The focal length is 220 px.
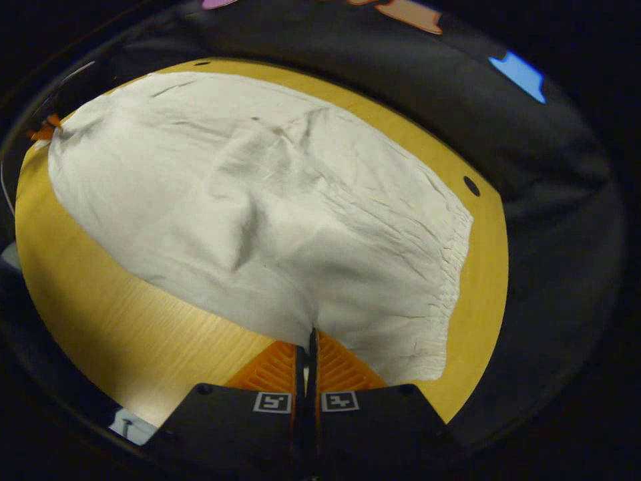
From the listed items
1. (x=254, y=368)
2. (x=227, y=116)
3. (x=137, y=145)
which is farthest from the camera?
(x=227, y=116)

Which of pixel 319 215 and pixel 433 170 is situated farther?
pixel 433 170

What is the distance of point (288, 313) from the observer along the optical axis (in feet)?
0.49

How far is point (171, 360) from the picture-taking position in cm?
11.0

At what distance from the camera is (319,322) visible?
160 millimetres

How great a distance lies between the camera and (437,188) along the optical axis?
28.7 centimetres

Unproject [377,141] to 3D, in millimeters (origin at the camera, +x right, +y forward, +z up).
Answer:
(91, 294, 173)

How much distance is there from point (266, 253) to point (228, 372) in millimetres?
115

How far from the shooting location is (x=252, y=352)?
136 mm

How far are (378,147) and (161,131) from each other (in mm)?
311

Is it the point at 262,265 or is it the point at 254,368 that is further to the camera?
the point at 262,265

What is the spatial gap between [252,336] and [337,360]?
72 mm

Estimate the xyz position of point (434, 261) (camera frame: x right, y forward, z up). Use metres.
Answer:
(0.132, 0.222, -0.026)

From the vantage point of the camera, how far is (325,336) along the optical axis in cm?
13.7

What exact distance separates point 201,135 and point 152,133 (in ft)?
0.27

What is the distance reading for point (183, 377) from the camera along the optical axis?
10.7 centimetres

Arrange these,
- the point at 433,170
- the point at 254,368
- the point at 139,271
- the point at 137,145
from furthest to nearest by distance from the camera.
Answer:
the point at 433,170 > the point at 137,145 > the point at 139,271 > the point at 254,368

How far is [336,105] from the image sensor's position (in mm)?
335

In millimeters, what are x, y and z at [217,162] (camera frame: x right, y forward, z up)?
(-104, 188, 92)

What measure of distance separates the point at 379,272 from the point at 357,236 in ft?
0.14

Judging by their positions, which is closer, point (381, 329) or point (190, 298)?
point (190, 298)

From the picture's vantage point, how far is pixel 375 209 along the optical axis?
0.22 m

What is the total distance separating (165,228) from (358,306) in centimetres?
18.8
